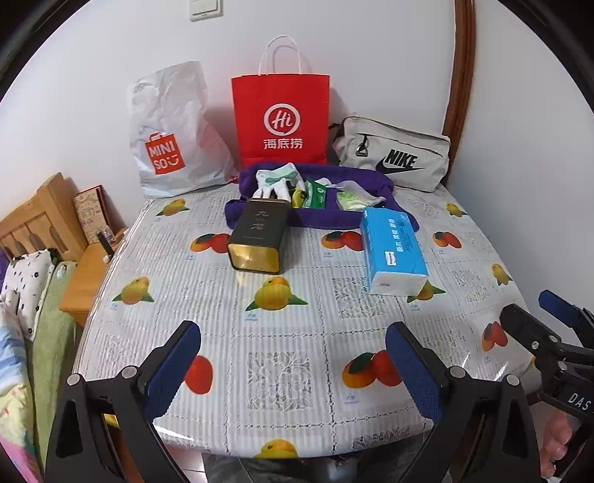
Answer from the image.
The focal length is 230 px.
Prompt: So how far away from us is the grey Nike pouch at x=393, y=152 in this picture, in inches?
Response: 21.3 in.

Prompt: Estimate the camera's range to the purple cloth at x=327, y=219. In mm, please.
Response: 430 mm.

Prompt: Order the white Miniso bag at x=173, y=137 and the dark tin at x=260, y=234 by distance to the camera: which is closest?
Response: The dark tin.

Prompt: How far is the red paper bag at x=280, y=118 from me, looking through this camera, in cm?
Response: 49.6 cm.

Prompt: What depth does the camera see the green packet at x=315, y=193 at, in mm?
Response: 500 mm.

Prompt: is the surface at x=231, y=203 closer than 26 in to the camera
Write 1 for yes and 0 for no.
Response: 1

